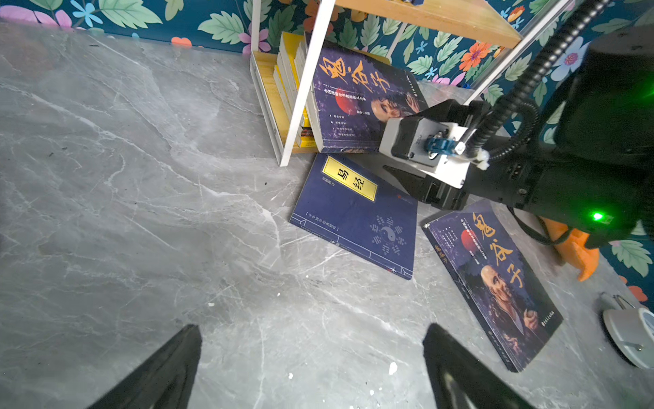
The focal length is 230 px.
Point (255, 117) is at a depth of 372 millimeters.
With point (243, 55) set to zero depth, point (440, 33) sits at 130 millimeters.
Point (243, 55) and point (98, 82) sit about 228 millimeters from each other.
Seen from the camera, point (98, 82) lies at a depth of 310 millimeters.
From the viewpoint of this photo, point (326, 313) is 267 millimeters away.
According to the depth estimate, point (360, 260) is 314 millimeters from the camera.
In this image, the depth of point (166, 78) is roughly 350 millimeters.
